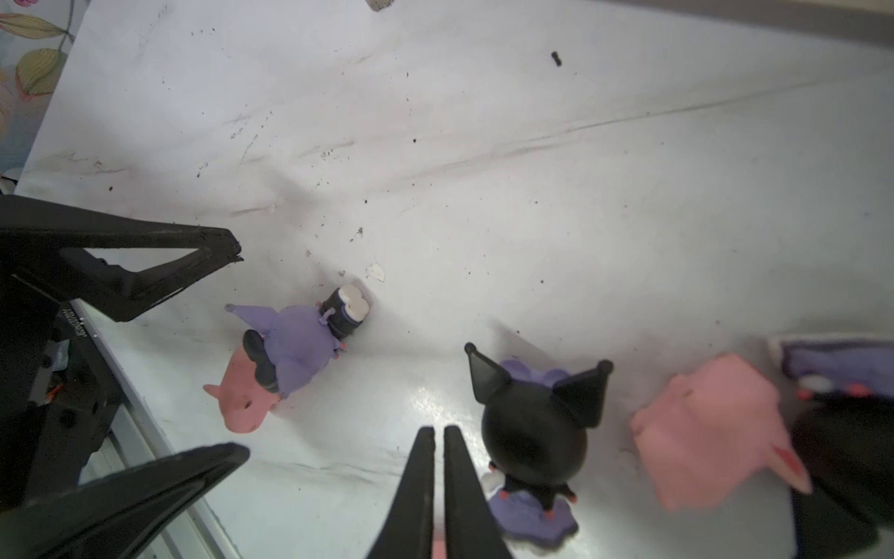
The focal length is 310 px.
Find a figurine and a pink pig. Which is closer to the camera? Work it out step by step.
Figurine: pixel (293, 338), depth ~ 14.9 cm
Pink pig: pixel (709, 433), depth ~ 9.0 cm
Comparison: 9.0 < 14.9
Closer: pink pig
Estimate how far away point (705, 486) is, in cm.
9.1
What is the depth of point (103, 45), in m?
0.35
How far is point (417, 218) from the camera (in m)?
0.17
